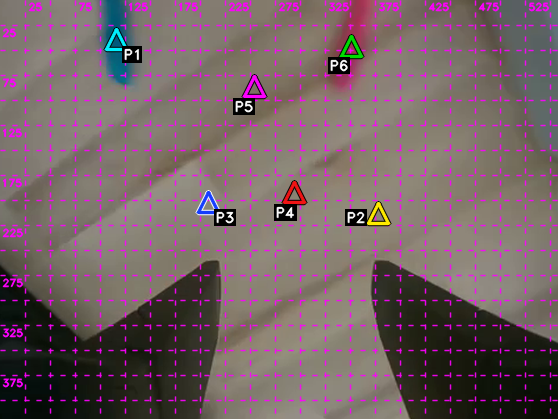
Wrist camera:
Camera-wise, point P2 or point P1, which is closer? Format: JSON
{"value": "point P1"}

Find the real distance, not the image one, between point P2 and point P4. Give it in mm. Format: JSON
{"value_mm": 64}

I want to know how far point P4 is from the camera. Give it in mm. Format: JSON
{"value_mm": 268}

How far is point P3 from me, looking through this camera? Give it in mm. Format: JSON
{"value_mm": 266}

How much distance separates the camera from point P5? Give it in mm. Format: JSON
{"value_mm": 239}

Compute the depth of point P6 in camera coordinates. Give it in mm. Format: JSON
{"value_mm": 233}

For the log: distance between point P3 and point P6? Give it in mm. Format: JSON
{"value_mm": 136}

